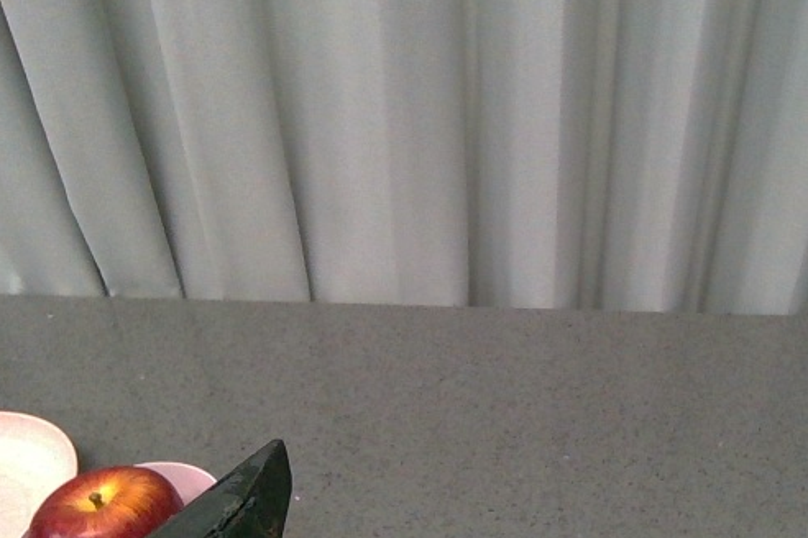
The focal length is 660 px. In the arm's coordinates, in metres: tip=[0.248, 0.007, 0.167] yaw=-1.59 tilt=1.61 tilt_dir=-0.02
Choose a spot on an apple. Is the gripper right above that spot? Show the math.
Apple: pixel (104, 510)
Going straight down, the gripper lands: below the picture
Gap right in the picture ≈ -0.224 m
Gap up in the picture ≈ 0.181 m
Picture right, in the arm's axes = (cos(yaw), sin(yaw)) = (cos(-1.59), sin(-1.59)) = (-0.019, -1.000)
Picture up, in the arm's axes = (-sin(yaw), cos(yaw)) = (1.000, -0.019)
Move = gap right × picture right + gap up × picture up = -0.224 × (-0.019, -1.000) + 0.181 × (1.000, -0.019) = (0.185, 0.221) m
Goal = tip + move = (0.248, 0.007) + (0.185, 0.221) = (0.433, 0.228) m
Distance to move = √(0.185² + 0.221²) = 0.288 m
Lined up (within 0.02 m)? 0.288 ≥ 0.02, so no
